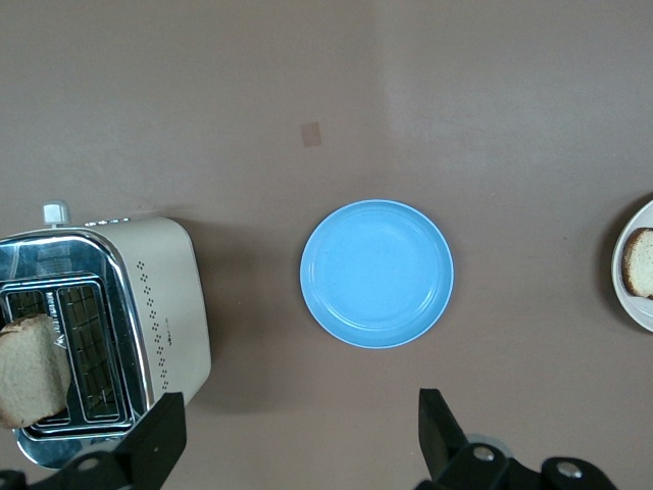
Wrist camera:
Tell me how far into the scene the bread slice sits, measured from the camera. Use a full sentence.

From the lens, the bread slice is about 14.9 inches away.

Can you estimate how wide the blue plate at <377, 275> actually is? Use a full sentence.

The physical width of the blue plate at <377, 275> comes out to 7.9 inches.

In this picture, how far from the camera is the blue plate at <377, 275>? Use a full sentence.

The scene depth at the blue plate at <377, 275> is 20.9 inches.

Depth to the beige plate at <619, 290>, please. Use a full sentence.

The estimated depth of the beige plate at <619, 290> from the camera is 19.7 inches.

